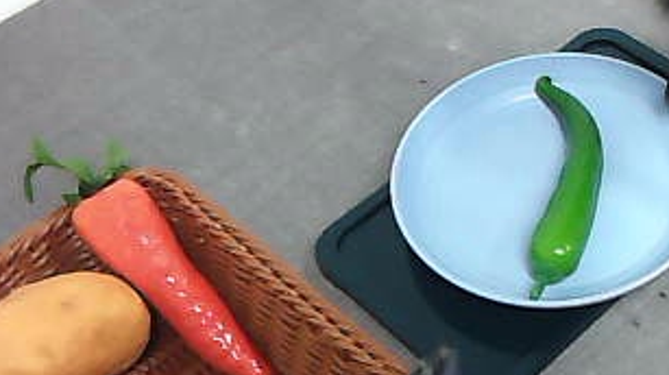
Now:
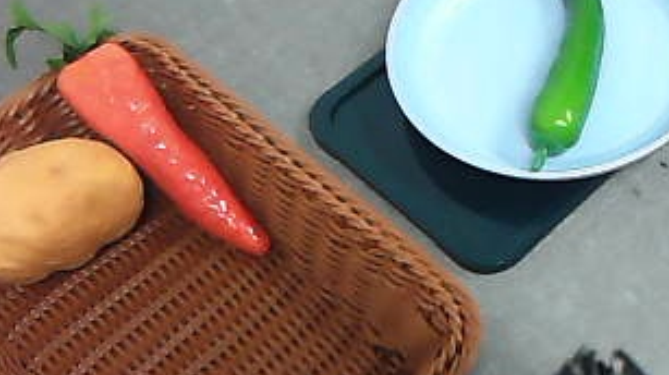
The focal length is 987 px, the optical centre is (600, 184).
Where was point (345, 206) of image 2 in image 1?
[348, 339]
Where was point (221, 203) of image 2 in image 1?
[226, 336]
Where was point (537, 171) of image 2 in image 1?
[536, 299]
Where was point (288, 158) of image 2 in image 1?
[295, 291]
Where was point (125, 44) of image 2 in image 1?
[140, 179]
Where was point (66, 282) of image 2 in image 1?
out of view
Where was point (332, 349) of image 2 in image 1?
out of view
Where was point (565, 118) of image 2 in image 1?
[564, 247]
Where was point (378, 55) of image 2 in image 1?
[384, 186]
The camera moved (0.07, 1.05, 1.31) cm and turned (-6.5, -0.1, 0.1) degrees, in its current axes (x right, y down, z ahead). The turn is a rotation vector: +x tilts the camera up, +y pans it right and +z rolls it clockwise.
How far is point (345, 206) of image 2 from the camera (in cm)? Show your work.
Match in image 1: (348, 339)
Lens distortion: small
Corrected for the turn = (348, 339) rotated by (6.5, 0.1, -0.1) degrees = (353, 226)
Parallax in y = 226 − 206 = 20 px
Pixels from centre = 226 − 184 = 42 px
Depth = (focal length × move down − pixels from centre × move ahead) / parallax = (987 × 1.05 − 42 × 1.31) / 20 = (1036.35 − 55.02) / 20 = 981.33 / 20 = 49.1 cm
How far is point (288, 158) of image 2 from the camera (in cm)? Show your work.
Match in image 1: (295, 291)
Lens distortion: small
Corrected for the turn = (295, 291) rotated by (6.5, 0.1, -0.1) degrees = (299, 179)
Parallax in y = 179 − 158 = 21 px
Pixels from centre = 179 − 184 = -5 px
Depth = (focal length × move down − pixels from centre × move ahead) / parallax = (987 × 1.05 − (-5) × 1.31) / 21 = (1036.35 − (-6.55)) / 21 = 1042.9 / 21 = 49.7 cm
